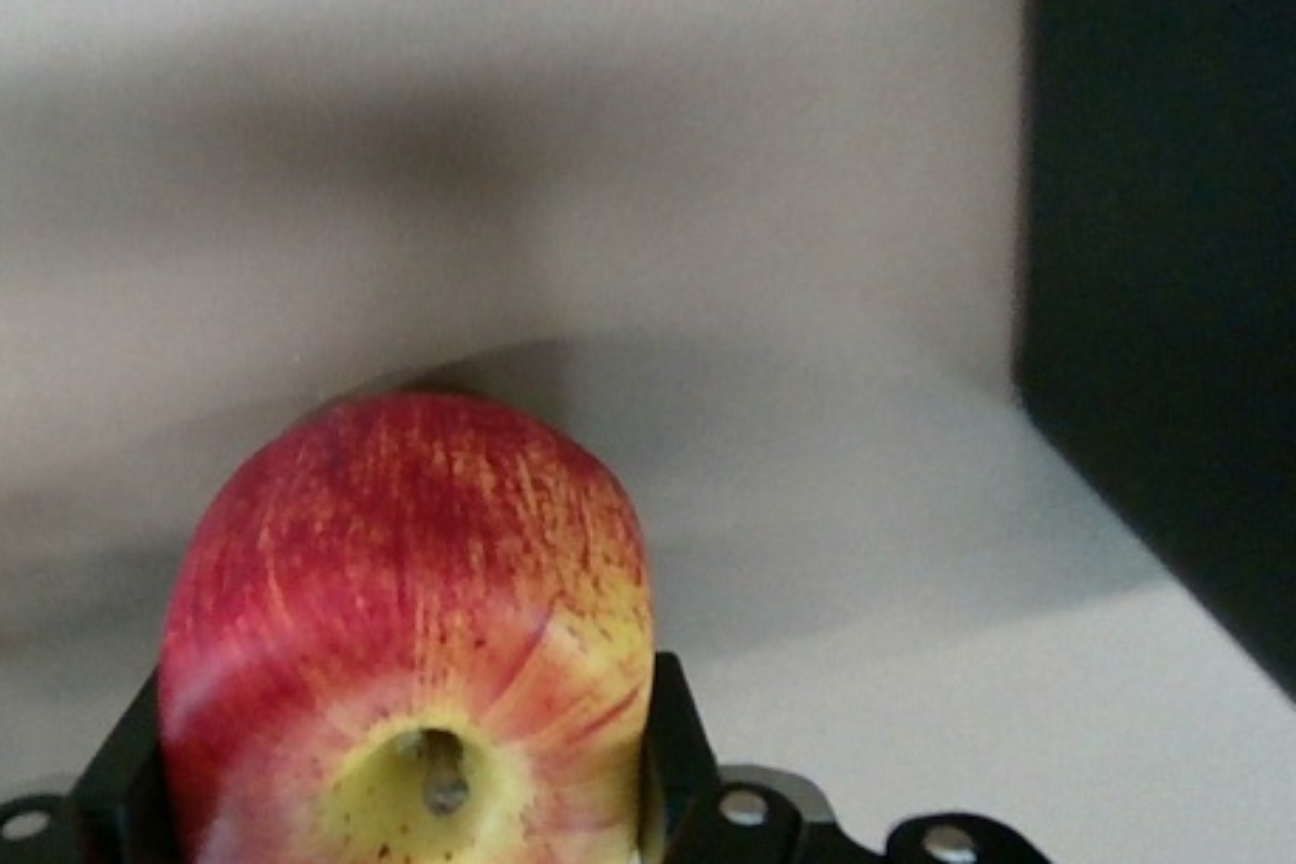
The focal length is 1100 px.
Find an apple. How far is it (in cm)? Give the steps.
Position in the image: (408, 650)
Edges: (159, 674), (650, 674)
Apparent size = 650 − 159 = 491 px
Real size ≈ 6.1 cm
Depth = focal length × real size / apparent size = 1100 × 6.1 / 491 = 13.7 cm
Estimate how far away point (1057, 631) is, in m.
0.222
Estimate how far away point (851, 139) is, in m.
0.177
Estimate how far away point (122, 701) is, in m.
0.196
